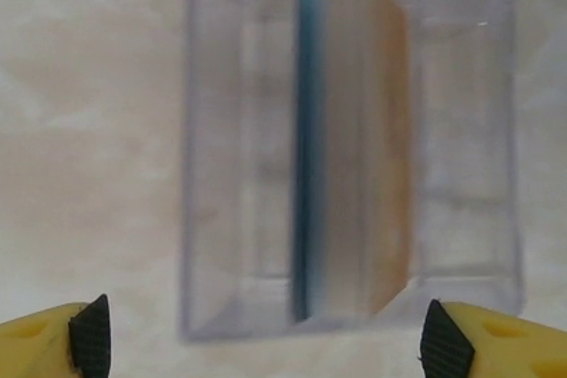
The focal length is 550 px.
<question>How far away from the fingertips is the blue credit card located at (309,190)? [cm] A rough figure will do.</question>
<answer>11 cm.</answer>
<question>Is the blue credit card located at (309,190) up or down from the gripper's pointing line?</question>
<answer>Down.</answer>
